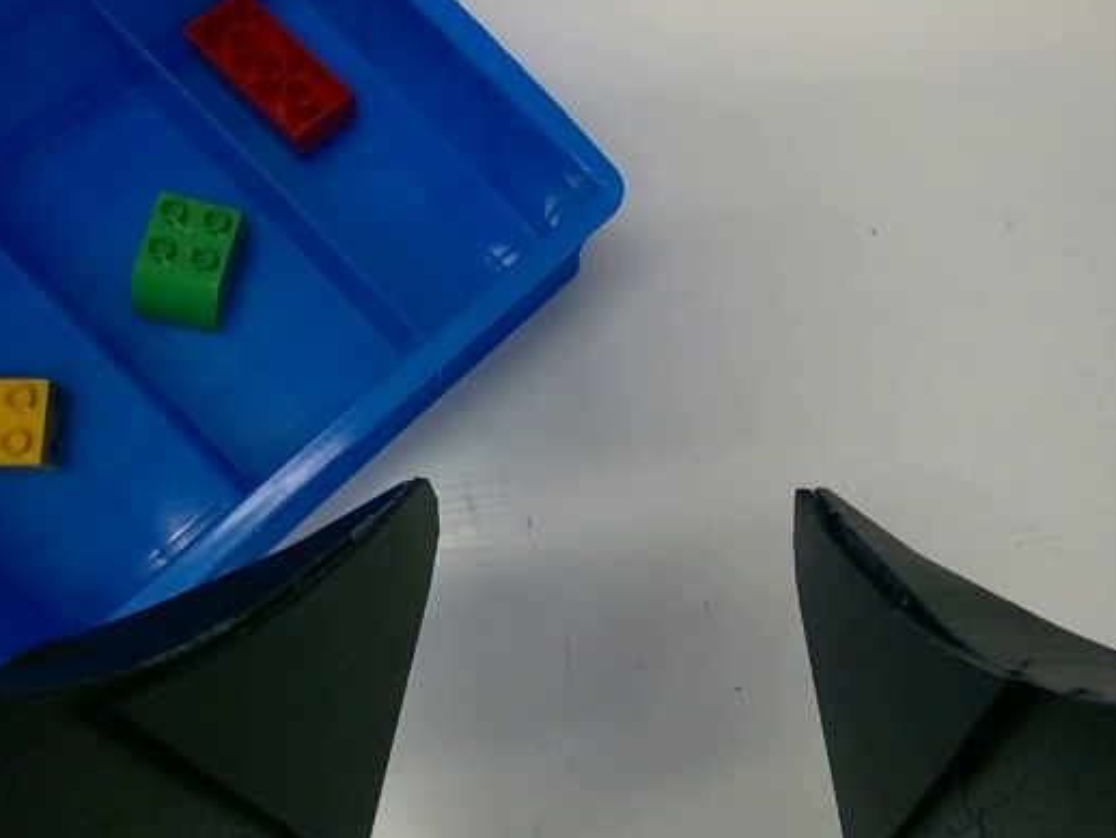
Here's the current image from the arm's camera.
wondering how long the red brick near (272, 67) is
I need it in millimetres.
Roughly 69 millimetres at its longest.

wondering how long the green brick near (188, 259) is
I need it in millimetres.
Roughly 49 millimetres at its longest.

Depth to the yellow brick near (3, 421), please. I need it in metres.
The yellow brick near (3, 421) sits about 0.299 metres away.

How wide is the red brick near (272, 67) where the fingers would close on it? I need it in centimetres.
Best guess: 3.2 centimetres.

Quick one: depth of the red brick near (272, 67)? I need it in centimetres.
Somewhere near 35.0 centimetres.

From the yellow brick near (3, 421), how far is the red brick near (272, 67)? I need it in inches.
It's about 6.8 inches.

